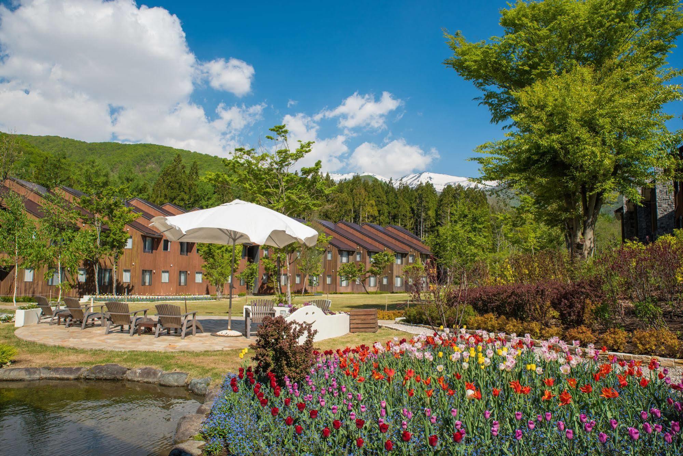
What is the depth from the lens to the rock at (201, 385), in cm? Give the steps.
Edge pixels: (188, 385), (208, 385)
Physical size across the line of sight: about 31.4 cm
Size in the image = 208 - 188 = 20 px
Focal length: about 430 px
Depth = focal length * physical size / size in the image = 430 * 31.4 / 20 = 675.1 cm
